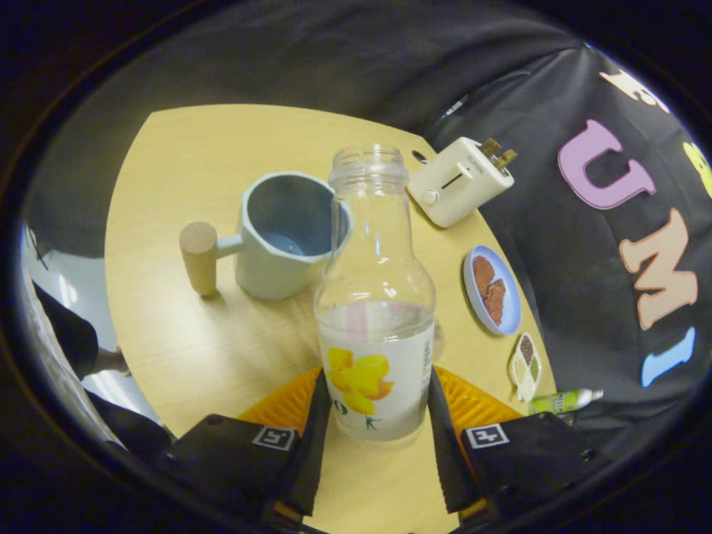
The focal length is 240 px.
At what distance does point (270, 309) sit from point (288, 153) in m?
0.290

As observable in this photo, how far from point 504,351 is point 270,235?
450 mm

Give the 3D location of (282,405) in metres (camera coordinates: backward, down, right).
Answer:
(-0.096, 0.075, -0.038)

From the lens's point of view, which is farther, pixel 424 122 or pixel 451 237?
pixel 424 122

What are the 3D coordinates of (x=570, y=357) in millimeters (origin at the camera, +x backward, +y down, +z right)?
(-508, 343, 703)

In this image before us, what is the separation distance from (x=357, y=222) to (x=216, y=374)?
21.4 cm

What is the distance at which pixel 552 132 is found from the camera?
474mm

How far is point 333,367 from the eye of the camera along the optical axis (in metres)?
0.106

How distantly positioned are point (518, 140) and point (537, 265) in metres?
0.517

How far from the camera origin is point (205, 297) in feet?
0.705

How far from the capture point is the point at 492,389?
31.2 cm

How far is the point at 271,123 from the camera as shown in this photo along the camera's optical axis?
372 mm

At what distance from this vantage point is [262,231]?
0.824 ft

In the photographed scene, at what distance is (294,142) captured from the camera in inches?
14.72

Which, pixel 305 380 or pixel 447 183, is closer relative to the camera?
pixel 305 380

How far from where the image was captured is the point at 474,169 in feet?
1.092

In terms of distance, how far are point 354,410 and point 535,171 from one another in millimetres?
883

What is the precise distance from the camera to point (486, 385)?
1.023 ft

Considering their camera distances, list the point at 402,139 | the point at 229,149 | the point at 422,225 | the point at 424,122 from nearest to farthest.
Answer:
the point at 229,149 < the point at 422,225 < the point at 402,139 < the point at 424,122

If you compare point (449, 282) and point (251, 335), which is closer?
point (251, 335)

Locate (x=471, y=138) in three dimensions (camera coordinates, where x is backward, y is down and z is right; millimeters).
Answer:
(-757, -598, 438)

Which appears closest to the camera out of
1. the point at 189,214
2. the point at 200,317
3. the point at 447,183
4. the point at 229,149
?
the point at 200,317

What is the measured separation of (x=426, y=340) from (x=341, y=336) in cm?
3.9
